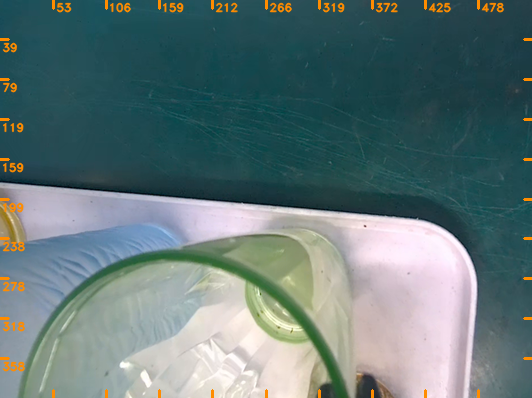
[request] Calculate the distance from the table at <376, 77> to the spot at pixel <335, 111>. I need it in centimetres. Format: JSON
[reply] {"result_cm": 3.0}
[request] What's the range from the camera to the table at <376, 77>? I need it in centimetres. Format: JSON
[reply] {"result_cm": 21.0}
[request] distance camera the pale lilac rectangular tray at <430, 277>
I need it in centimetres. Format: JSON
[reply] {"result_cm": 20.7}
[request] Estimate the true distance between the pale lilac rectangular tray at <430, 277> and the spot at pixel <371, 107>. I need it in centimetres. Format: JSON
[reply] {"result_cm": 9.7}
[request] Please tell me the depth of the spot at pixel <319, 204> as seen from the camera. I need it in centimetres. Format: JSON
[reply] {"result_cm": 22.7}
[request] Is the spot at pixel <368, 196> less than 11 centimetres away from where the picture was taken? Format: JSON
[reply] {"result": false}
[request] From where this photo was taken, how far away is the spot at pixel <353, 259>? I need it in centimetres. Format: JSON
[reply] {"result_cm": 22.1}
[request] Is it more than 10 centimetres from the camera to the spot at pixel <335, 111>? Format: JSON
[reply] {"result": true}
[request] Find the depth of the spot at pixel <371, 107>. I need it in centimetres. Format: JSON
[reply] {"result_cm": 21.2}
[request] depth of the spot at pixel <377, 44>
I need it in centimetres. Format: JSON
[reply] {"result_cm": 20.8}
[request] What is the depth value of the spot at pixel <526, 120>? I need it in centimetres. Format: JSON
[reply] {"result_cm": 18.6}
